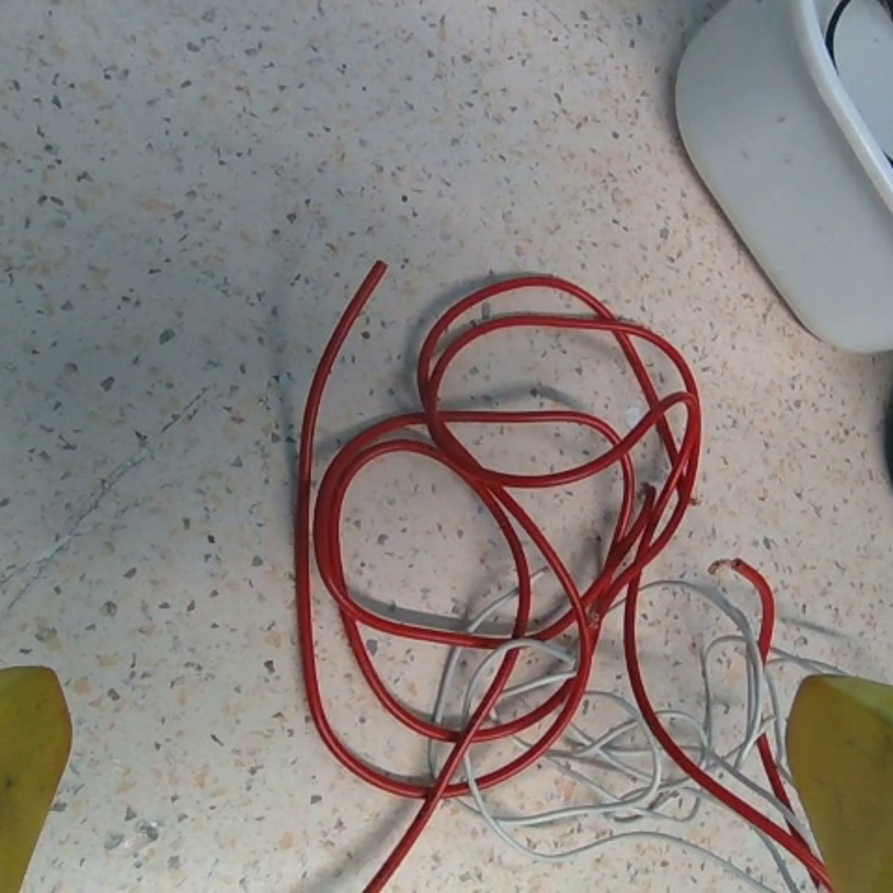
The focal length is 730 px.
Query: Is the pixel column number of the white bin at (780, 144) higher than that of the image's centre column?
Result: yes
Query: Which side of the photo is the white bin at (780, 144) not on, left or right?
Result: left
